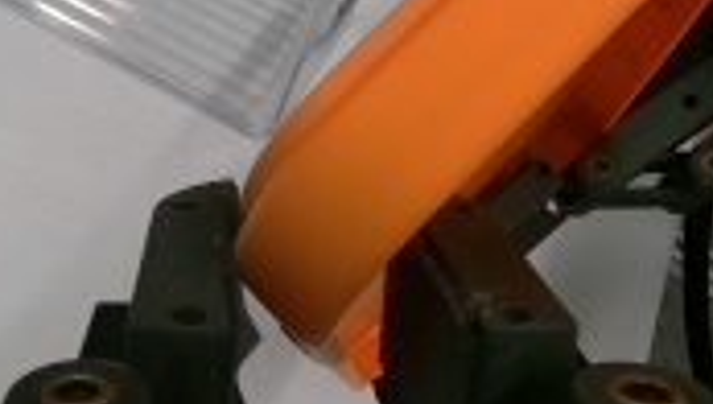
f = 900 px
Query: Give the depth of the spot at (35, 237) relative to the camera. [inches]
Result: 10.6
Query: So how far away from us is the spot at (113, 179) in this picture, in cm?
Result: 29.4
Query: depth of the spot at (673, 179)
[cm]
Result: 19.3
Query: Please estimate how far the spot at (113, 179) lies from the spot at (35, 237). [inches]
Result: 1.4
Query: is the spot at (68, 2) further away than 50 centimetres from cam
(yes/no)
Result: no
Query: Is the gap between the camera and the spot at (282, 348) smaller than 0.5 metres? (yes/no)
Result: yes
